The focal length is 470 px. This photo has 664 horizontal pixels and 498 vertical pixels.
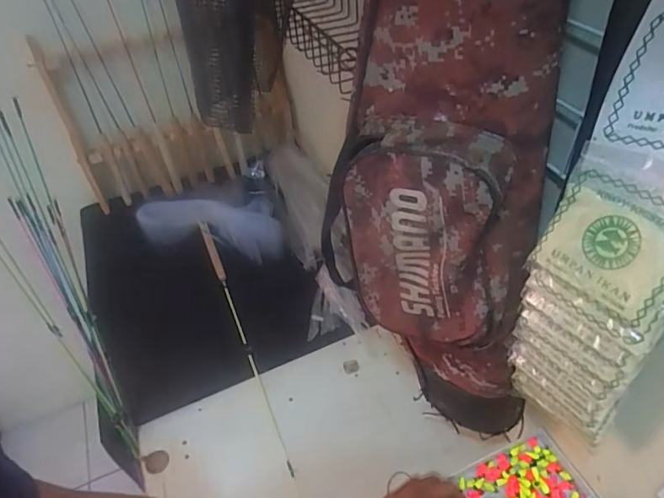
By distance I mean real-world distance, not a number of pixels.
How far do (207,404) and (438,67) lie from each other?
62.5 cm

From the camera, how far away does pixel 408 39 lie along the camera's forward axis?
348mm

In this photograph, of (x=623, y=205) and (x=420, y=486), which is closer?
(x=623, y=205)

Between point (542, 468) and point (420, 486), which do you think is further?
point (542, 468)

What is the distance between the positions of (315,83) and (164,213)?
440 mm

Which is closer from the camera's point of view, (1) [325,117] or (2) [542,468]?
(2) [542,468]

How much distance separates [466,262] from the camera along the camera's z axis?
40.9 centimetres

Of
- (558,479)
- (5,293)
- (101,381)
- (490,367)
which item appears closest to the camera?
(490,367)

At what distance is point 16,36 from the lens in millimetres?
862

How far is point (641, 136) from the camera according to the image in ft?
1.009

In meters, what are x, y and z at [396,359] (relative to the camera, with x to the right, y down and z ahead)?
(0.107, 0.184, 0.778)

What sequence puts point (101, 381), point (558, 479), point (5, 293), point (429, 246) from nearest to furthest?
point (429, 246), point (558, 479), point (101, 381), point (5, 293)

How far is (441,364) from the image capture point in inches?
21.15

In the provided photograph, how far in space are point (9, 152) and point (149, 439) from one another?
46.5cm

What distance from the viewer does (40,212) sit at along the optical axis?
487 millimetres

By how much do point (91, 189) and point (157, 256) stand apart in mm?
211

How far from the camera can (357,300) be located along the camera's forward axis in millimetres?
825

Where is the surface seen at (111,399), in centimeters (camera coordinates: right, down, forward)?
(-30.5, 20.9, 66.0)

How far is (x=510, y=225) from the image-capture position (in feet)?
1.236

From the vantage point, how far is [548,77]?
1.024 ft

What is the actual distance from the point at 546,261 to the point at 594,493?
338mm

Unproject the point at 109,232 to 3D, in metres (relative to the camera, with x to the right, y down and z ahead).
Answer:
(-0.533, -0.039, 1.139)

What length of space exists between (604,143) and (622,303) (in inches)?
4.39
